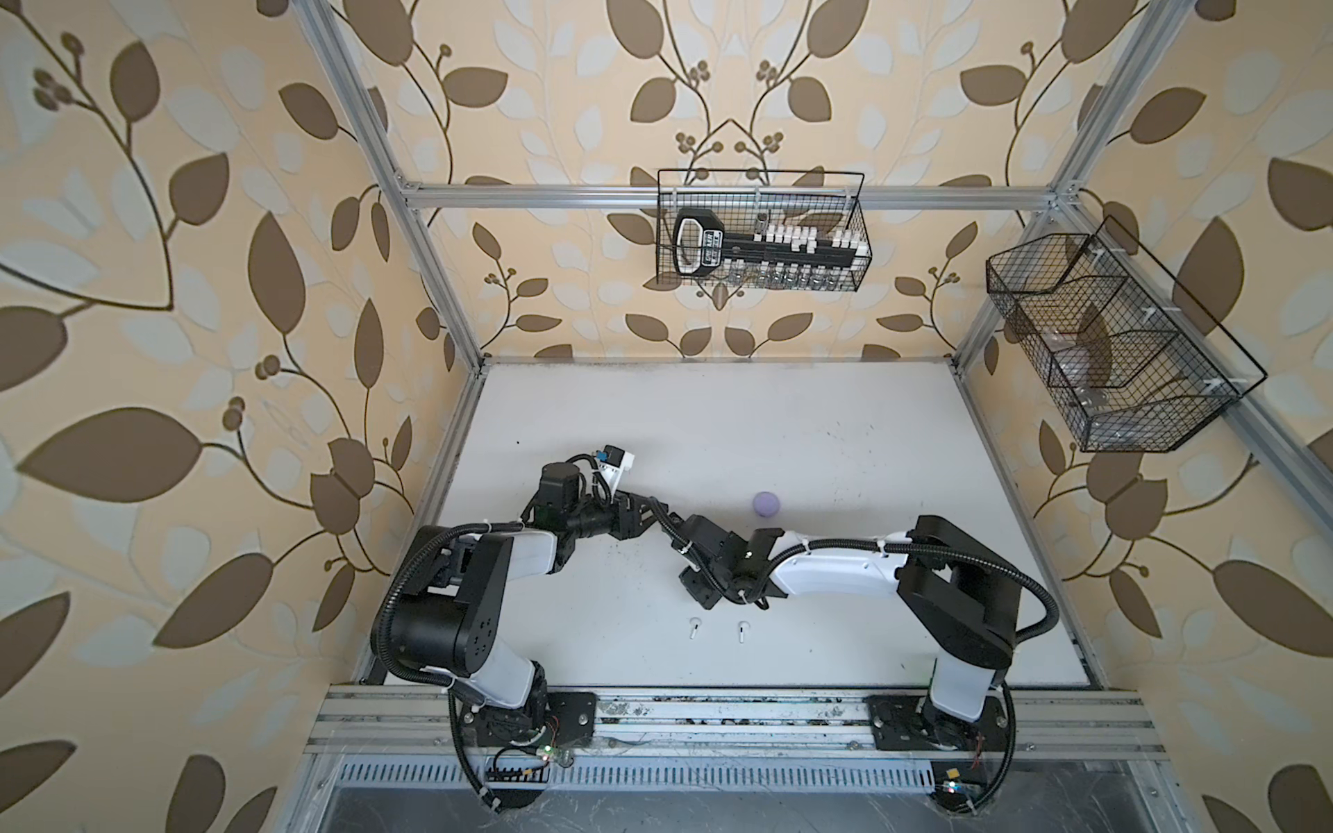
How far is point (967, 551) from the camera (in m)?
0.498
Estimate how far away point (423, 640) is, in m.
0.454
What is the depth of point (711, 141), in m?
0.872
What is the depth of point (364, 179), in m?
0.888
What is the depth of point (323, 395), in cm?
77.1
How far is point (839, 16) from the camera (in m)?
0.742
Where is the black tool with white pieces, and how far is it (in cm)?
(702, 243), 84.7 cm
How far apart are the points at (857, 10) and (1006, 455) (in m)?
0.886
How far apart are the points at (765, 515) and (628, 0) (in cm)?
85.6
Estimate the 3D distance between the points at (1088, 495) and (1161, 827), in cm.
45.9
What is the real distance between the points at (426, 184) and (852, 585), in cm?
97.0
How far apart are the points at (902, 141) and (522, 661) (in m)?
0.994
